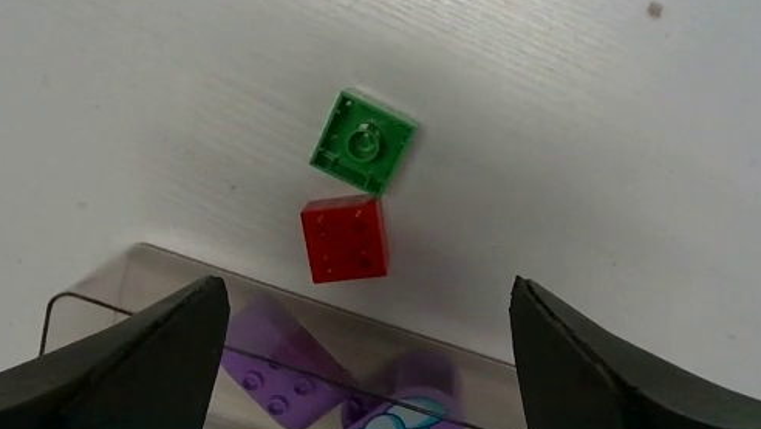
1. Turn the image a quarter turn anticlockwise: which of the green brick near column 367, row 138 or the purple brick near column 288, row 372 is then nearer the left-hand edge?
the green brick
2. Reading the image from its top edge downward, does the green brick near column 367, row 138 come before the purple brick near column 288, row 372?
yes
